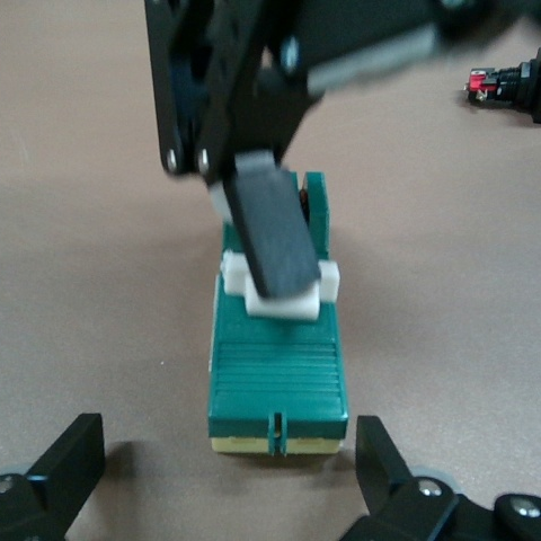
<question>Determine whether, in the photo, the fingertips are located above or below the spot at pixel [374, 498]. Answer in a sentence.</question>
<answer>The fingertips appear above the spot at pixel [374, 498] in the photo.</answer>
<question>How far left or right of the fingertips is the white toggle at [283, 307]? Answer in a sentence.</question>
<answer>To be in line with the white toggle at [283, 307], the fingertips should slide 1.9 centimeters right.</answer>
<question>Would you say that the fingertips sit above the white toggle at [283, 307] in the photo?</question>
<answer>No.</answer>
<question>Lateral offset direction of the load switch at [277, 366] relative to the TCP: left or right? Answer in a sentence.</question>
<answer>Relative to the end effector, the load switch at [277, 366] falls on the right.</answer>
